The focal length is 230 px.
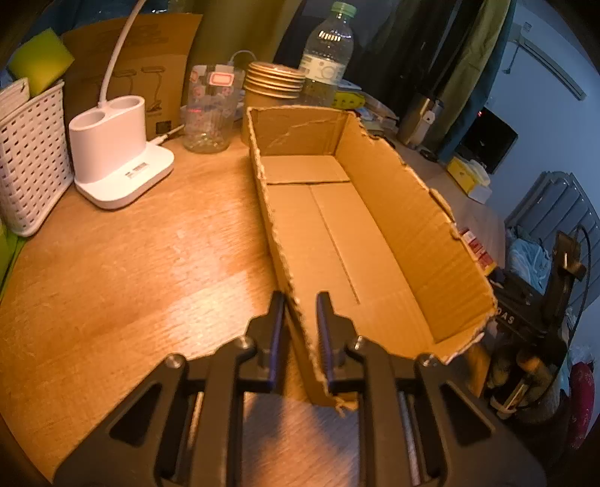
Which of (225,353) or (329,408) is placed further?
(329,408)

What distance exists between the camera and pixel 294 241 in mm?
199

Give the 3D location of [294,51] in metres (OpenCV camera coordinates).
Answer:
(-0.009, -0.486, 0.436)

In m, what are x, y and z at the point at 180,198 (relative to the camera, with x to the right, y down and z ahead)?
(-0.110, -0.042, 0.192)

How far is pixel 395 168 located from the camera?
200mm

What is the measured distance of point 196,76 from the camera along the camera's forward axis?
181 millimetres

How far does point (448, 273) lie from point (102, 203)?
29.5cm

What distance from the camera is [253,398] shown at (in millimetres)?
112

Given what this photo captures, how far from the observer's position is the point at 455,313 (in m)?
0.14

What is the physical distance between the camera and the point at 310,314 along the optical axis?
15.7cm

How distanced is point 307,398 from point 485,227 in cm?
50.7

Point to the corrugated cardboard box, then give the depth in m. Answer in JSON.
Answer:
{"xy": [420, 232], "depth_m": 0.178}

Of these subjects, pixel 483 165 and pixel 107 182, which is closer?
pixel 107 182

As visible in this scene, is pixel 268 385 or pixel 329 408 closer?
pixel 268 385

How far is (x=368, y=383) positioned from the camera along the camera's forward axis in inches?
2.27

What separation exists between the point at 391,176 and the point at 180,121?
0.897ft

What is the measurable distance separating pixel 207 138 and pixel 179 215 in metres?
0.11

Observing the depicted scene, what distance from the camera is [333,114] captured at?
0.782 feet
